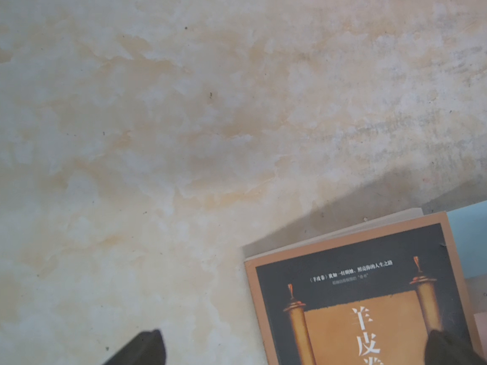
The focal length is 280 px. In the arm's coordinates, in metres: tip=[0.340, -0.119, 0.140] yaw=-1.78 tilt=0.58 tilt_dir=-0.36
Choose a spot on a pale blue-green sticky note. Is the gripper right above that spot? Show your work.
Pale blue-green sticky note: at (480, 228)
Going straight down, the gripper lands at: (267, 266)
Gap right in the picture ≈ 0.163 m
Gap up in the picture ≈ 0.023 m
Picture right, in the arm's axes = (cos(yaw), sin(yaw)) = (cos(-1.78), sin(-1.78)) = (-0.208, -0.978)
Picture up, in the arm's axes = (-sin(yaw), cos(yaw)) = (0.978, -0.208)
Move = gap right × picture right + gap up × picture up = 0.163 × (-0.208, -0.978) + 0.023 × (0.978, -0.208) = (-0.011, -0.164) m
Goal = tip + move = (0.340, -0.119) + (-0.011, -0.164) = (0.329, -0.283) m
Length of the move = √((-0.011)² + (-0.164)²) = 0.164 m
Lined up (within 0.02 m)? 0.164 ≥ 0.02, so no
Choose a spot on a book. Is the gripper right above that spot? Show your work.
Book: at (353, 293)
Going straight down, the gripper lands at: (267, 266)
Gap right in the picture ≈ 0.056 m
Gap up in the picture ≈ -0.015 m
Picture right, in the arm's axes = (cos(yaw), sin(yaw)) = (cos(-1.78), sin(-1.78)) = (-0.208, -0.978)
Picture up, in the arm's axes = (-sin(yaw), cos(yaw)) = (0.978, -0.208)
Move = gap right × picture right + gap up × picture up = 0.056 × (-0.208, -0.978) + (-0.015) × (0.978, -0.208) = (-0.026, -0.052) m
Goal = tip + move = (0.340, -0.119) + (-0.026, -0.052) = (0.314, -0.171) m
Length of the move = √((-0.026)² + (-0.052)²) = 0.058 m
Lined up (within 0.02 m)? 0.058 ≥ 0.02, so no
